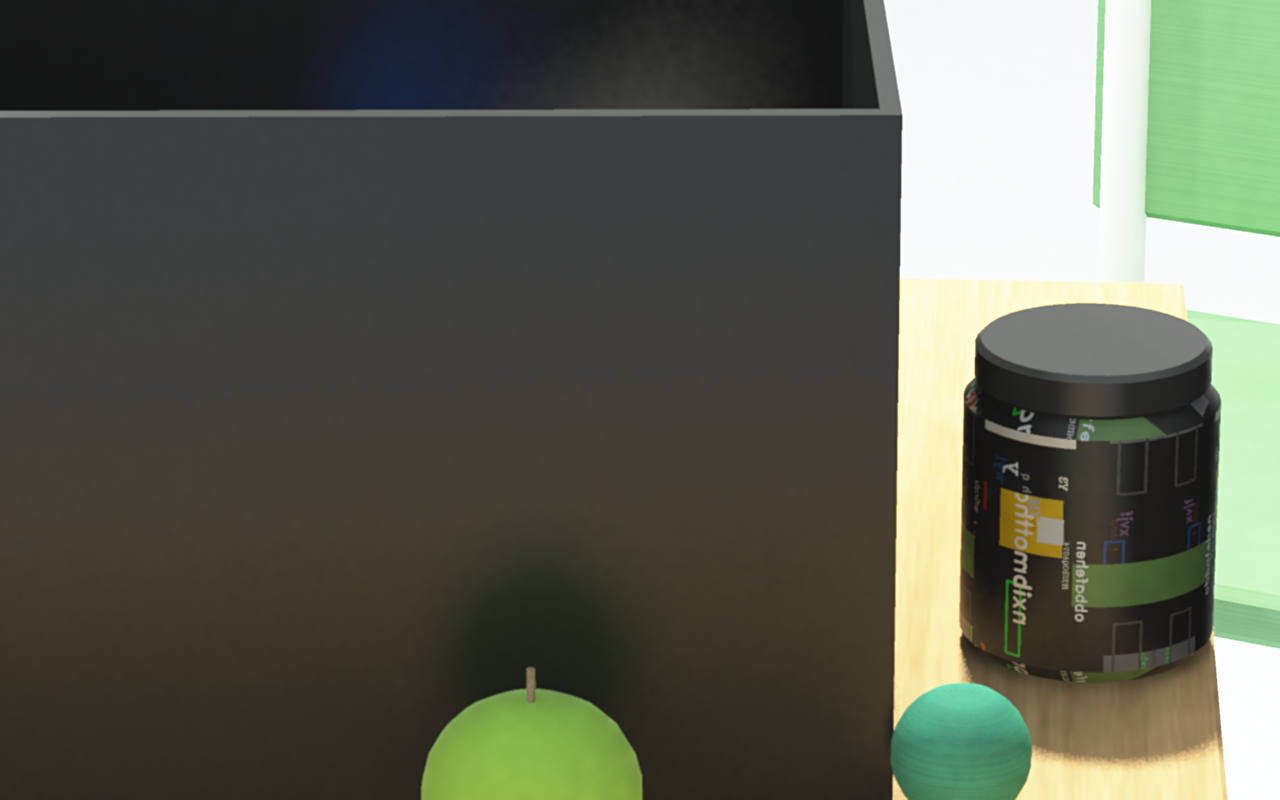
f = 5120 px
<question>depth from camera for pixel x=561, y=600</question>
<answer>~1.54 m.</answer>
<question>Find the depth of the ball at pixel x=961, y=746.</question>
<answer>~1.53 m.</answer>
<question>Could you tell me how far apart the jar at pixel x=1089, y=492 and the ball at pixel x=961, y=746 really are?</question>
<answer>~0.13 m.</answer>
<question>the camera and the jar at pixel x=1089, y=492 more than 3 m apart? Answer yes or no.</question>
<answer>No.</answer>
